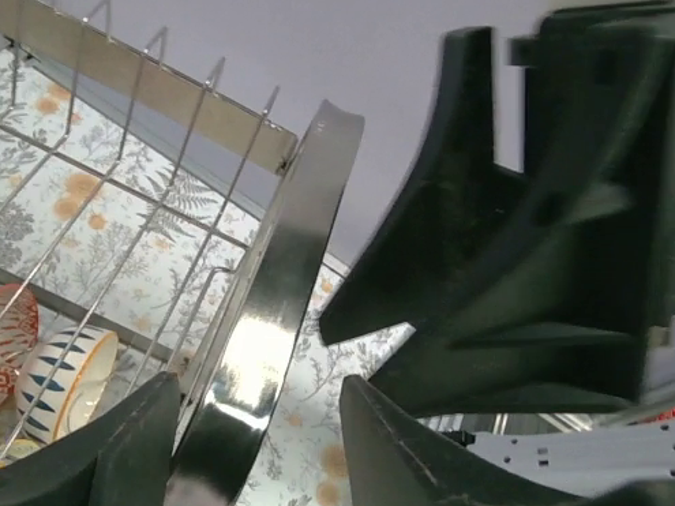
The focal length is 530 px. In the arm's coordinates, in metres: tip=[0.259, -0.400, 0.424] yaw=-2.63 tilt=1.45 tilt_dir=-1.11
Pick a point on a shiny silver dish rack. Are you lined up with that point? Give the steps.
Shiny silver dish rack: pixel (232, 379)
Spot straight below the gripper: (256, 379)
Offset right in the image: about -0.008 m
Offset up in the image: about -0.004 m
Image right, in the arm's axes = (cos(yaw), sin(yaw)) = (cos(-2.63), sin(-2.63)) = (-0.872, -0.490)
Image up, in the arm's axes = (-sin(yaw), cos(yaw)) = (0.490, -0.872)
Move = offset right * image right + offset up * image up = -0.008 * (-0.872, -0.490) + (-0.004) * (0.490, -0.872) = (0.005, 0.007) m
New position = tip + move = (0.259, -0.400) + (0.005, 0.007) = (0.264, -0.393) m
Distance to move = sqrt(0.005^2 + 0.007^2) = 0.009 m
Lined up (within 0.02 m)? 0.009 < 0.02, so yes
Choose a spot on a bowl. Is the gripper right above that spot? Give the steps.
Bowl: pixel (66, 407)
Spot straight below the gripper: (256, 379)
Offset right in the image: about -0.049 m
Offset up in the image: about 0.090 m, after correcting for the viewing angle (in raw pixels, the point is below the landing spot)
Image right, in the arm's axes = (cos(yaw), sin(yaw)) = (cos(-2.63), sin(-2.63)) = (-0.872, -0.490)
Image up, in the arm's axes = (-sin(yaw), cos(yaw)) = (0.490, -0.872)
Move = offset right * image right + offset up * image up = -0.049 * (-0.872, -0.490) + 0.090 * (0.490, -0.872) = (0.087, -0.054) m
New position = tip + move = (0.259, -0.400) + (0.087, -0.054) = (0.346, -0.454) m
Distance to move = sqrt(0.087^2 + (-0.054)^2) = 0.102 m
Lined up (within 0.02 m)? 0.102 >= 0.02, so no
